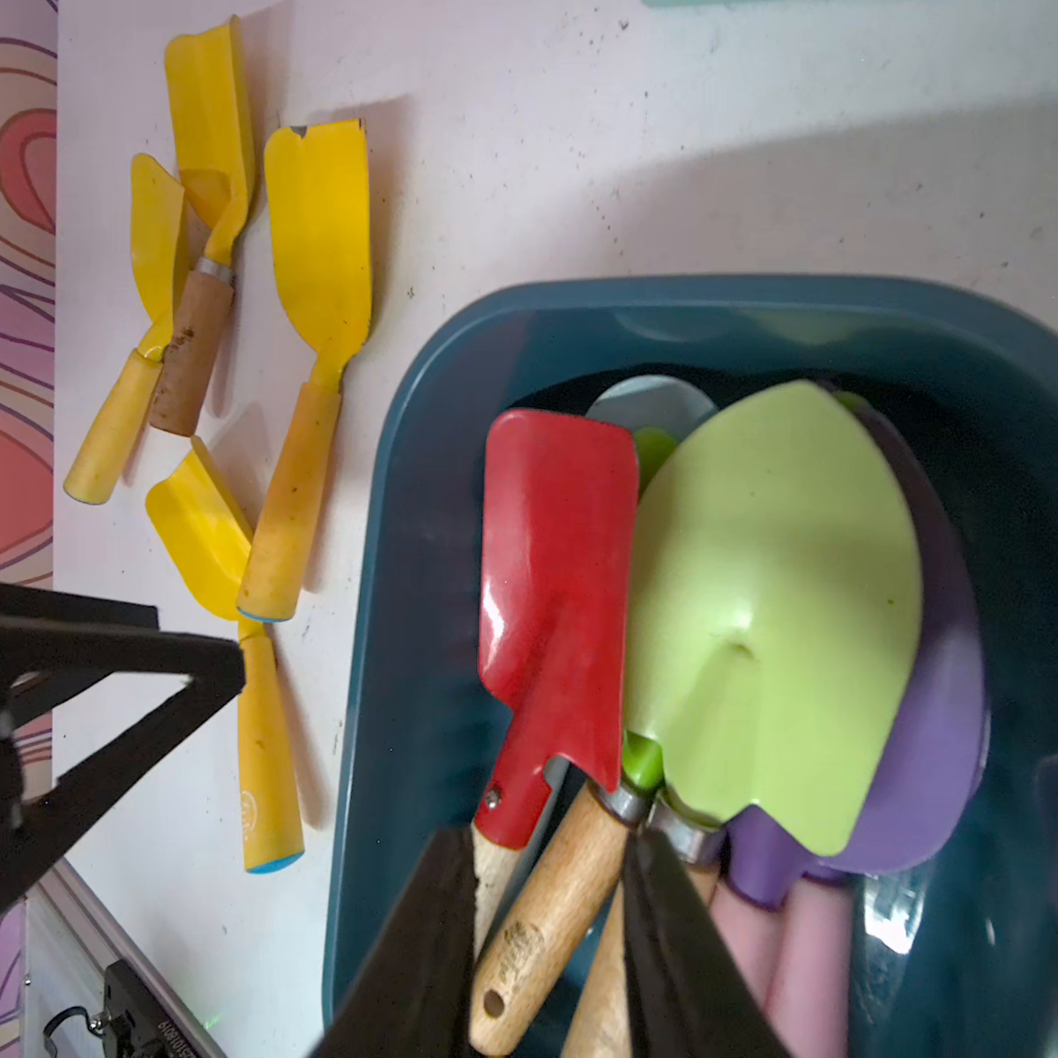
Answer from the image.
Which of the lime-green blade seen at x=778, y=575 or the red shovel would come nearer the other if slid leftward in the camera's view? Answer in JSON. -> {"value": "the lime-green blade"}
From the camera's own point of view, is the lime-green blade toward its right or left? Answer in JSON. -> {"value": "right"}
